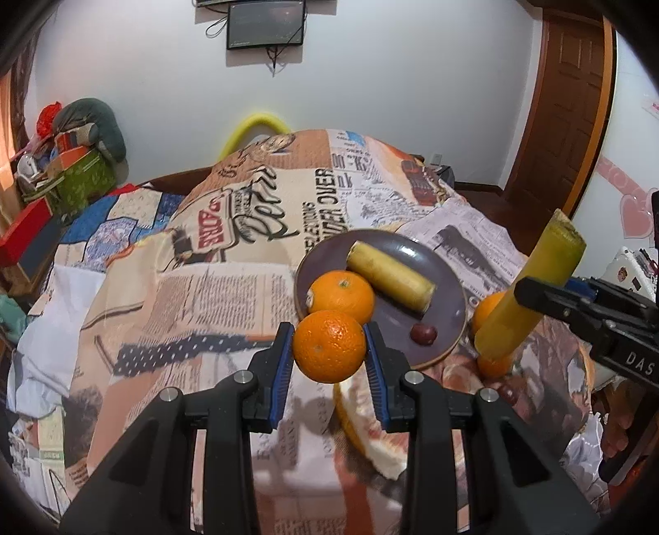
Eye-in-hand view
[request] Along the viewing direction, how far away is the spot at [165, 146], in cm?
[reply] Its depth is about 115.4 cm.
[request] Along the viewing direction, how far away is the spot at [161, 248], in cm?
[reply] Its depth is about 30.5 cm.
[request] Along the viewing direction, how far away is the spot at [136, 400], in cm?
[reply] Its depth is about 15.7 cm.
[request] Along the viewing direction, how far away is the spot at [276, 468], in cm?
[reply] Its depth is about 13.8 cm.
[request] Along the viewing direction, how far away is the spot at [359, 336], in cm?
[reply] Its depth is about 10.4 cm.
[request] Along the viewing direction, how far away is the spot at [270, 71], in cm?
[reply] Its depth is about 105.1 cm.
